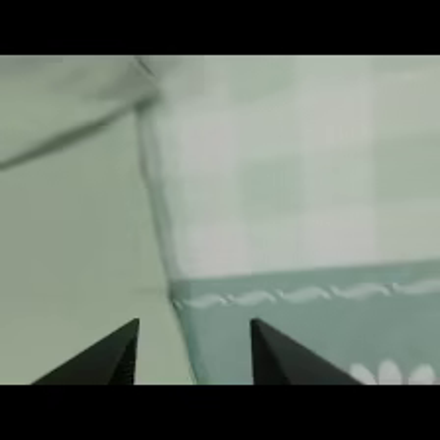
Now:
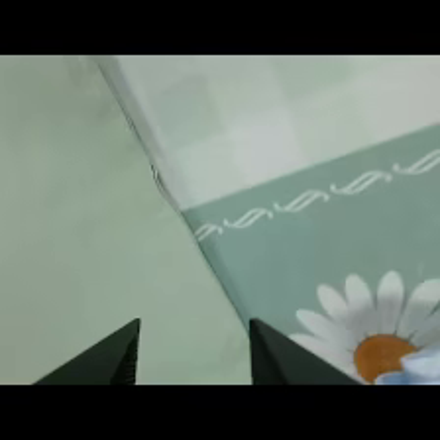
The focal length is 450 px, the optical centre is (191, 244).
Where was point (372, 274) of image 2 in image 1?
out of view
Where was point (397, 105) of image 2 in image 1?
out of view
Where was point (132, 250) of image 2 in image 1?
[193, 304]
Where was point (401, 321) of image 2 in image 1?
out of view
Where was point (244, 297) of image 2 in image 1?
hidden
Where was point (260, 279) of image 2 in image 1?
hidden
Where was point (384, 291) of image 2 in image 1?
out of view
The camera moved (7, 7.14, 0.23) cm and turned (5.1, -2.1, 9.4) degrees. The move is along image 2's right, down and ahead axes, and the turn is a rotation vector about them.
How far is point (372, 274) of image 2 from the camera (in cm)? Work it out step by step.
In image 1: out of view, so can't triangulate
Depth ≈ 28.5 cm
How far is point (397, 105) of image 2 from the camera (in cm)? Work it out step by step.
In image 1: out of view, so can't triangulate
Depth ≈ 25.7 cm
